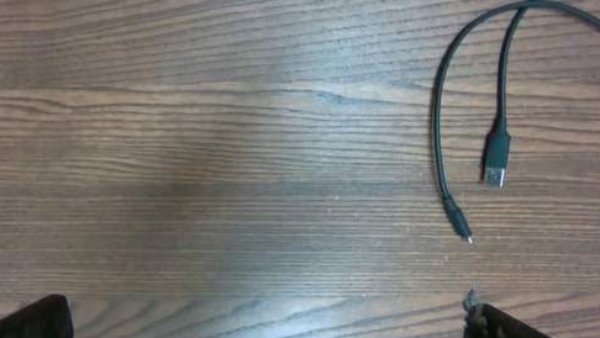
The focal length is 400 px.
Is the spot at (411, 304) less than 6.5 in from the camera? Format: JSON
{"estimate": false}

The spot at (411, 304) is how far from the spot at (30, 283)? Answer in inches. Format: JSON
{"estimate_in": 11.7}

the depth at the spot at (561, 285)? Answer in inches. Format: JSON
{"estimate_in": 12.7}

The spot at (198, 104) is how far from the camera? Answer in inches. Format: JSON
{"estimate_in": 11.4}

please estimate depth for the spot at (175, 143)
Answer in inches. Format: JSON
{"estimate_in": 11.4}

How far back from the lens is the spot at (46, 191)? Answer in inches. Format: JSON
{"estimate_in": 11.3}

